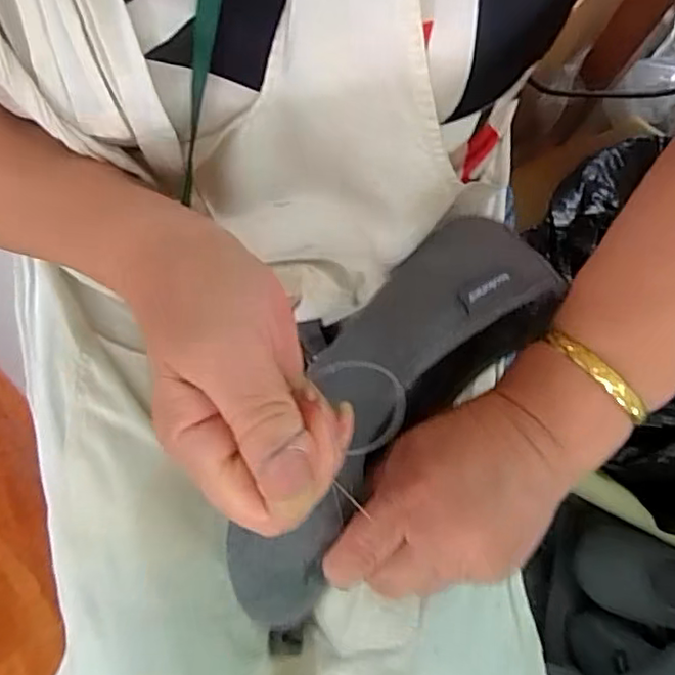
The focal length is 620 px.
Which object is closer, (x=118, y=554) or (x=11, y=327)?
(x=118, y=554)

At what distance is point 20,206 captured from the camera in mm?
260

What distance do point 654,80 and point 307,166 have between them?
0.643 m

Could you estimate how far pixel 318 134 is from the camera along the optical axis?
0.251 meters

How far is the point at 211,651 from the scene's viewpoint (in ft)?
1.238

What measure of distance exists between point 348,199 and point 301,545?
16.9 centimetres

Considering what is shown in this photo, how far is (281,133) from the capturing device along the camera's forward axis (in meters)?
0.252

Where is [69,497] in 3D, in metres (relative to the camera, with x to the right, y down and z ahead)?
(-0.169, 0.101, 0.387)

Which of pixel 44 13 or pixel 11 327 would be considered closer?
pixel 44 13

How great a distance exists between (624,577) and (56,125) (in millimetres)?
756

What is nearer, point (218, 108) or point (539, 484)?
point (218, 108)

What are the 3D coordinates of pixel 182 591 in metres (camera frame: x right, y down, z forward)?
(-0.095, 0.156, 0.377)

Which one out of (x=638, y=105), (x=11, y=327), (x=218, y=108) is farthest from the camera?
(x=11, y=327)

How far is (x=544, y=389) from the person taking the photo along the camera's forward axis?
29.1 cm

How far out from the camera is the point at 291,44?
0.696ft

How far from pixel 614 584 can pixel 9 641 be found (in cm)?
64.2

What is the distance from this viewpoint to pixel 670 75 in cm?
70.9

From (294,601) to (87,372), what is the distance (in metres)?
0.195

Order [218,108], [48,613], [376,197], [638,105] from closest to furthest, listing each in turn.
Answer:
[218,108] → [376,197] → [48,613] → [638,105]

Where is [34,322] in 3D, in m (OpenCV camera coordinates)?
(-0.209, -0.010, 0.425)

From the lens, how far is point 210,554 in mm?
386

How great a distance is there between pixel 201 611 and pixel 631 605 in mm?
554

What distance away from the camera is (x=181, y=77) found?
0.226 m
